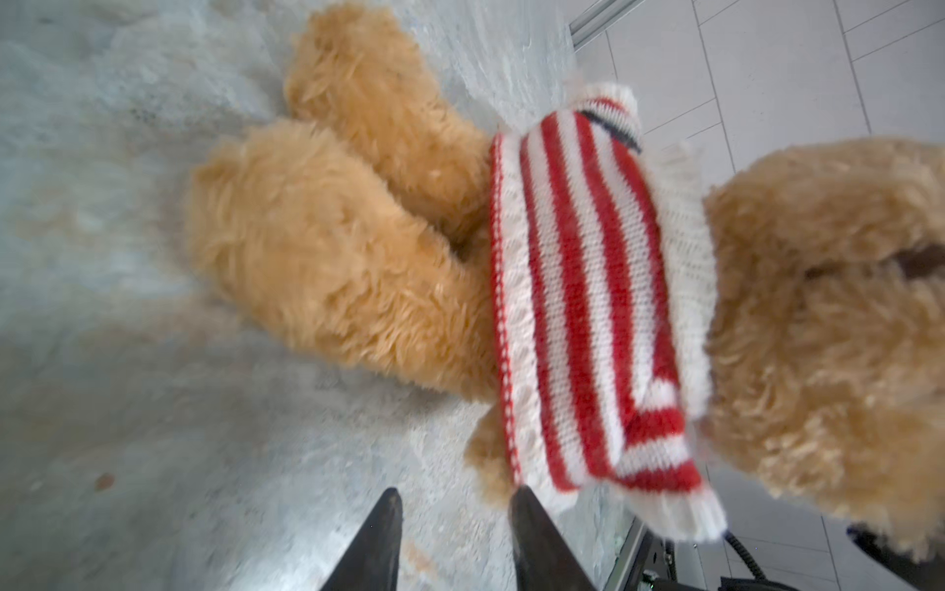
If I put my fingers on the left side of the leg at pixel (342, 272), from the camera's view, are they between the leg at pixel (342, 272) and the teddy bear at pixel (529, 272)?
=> No
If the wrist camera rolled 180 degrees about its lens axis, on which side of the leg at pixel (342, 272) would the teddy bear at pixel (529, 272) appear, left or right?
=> Left
